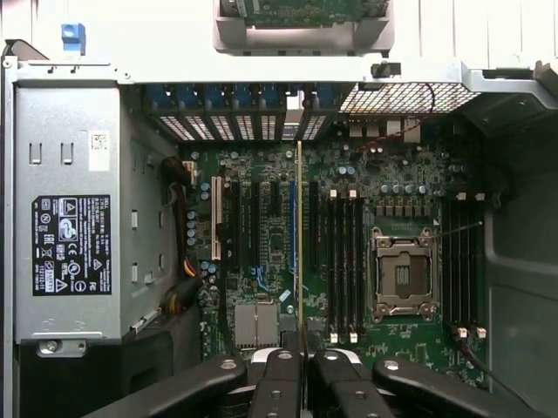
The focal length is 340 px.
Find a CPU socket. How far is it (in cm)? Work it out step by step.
Position in the image: (402, 261)
Endpoints: (402, 237), (404, 315)
Size in pixels = √((404 − 402)² + (315 − 237)²) = 78 px
True size ≈ 8.3 cm
Distance = focal length × true size ÷ size in pixels = 340 × 8.3 ÷ 78 = 36.2 cm
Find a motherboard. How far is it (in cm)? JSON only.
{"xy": [355, 244], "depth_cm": 36.6}
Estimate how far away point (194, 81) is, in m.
0.217
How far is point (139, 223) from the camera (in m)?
0.256
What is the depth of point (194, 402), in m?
0.086
